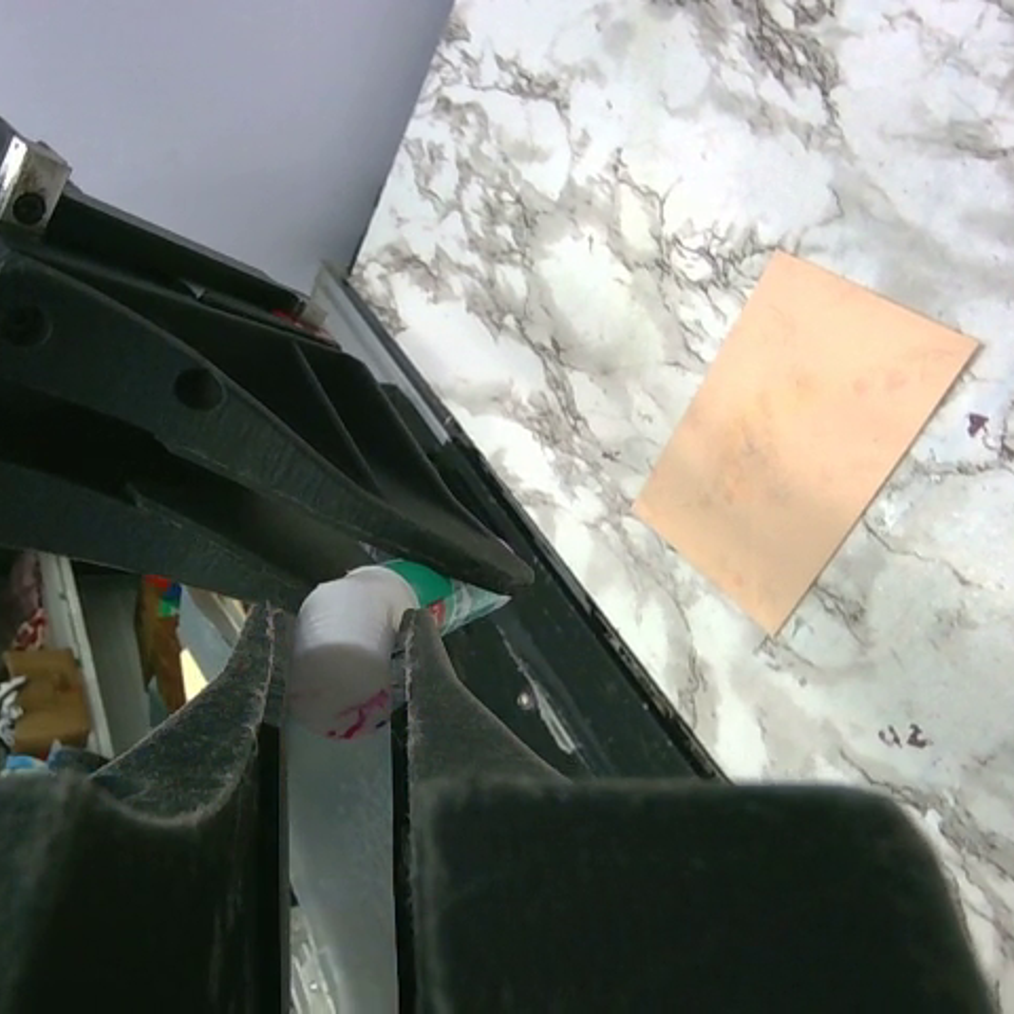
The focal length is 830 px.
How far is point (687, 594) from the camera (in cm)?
45.8
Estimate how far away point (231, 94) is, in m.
0.677
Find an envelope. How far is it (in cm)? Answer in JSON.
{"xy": [824, 381], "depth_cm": 39.1}
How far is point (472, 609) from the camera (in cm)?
18.4
